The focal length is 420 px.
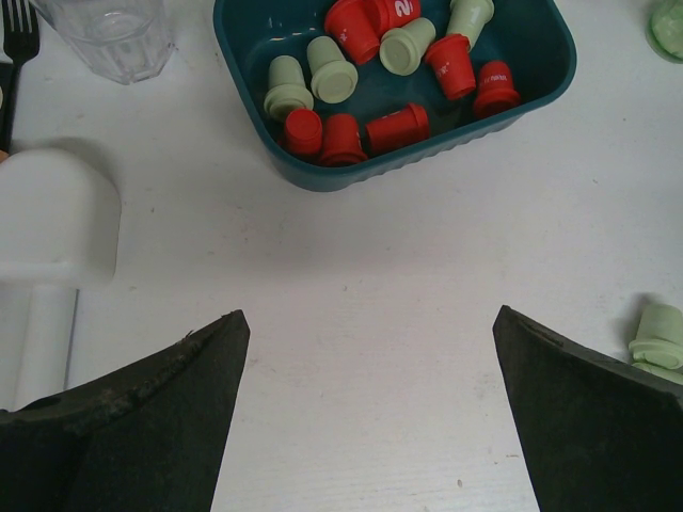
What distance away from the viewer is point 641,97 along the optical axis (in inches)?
15.08

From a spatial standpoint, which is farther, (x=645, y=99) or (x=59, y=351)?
(x=645, y=99)

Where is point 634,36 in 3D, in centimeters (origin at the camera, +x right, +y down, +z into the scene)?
(28.0, -21.2, 39.7)

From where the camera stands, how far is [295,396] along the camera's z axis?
28.9cm

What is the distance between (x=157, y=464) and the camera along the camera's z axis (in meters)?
0.083

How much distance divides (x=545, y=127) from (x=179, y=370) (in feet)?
1.214

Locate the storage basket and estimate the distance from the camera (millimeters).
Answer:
(425, 152), 281 millimeters

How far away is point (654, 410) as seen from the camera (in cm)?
6.7

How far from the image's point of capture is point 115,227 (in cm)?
29.0

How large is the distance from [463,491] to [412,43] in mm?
331

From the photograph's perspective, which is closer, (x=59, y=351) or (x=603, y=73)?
(x=59, y=351)

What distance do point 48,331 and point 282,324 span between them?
149 mm

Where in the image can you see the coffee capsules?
[397,126]

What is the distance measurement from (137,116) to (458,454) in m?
0.343

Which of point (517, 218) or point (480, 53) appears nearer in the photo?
point (517, 218)

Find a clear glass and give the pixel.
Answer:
[112, 37]

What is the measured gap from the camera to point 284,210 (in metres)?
0.314

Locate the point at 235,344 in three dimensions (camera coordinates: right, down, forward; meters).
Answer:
(-0.034, 0.028, 0.134)

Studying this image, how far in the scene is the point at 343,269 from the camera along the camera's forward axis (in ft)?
1.020

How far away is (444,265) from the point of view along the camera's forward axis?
0.323 metres
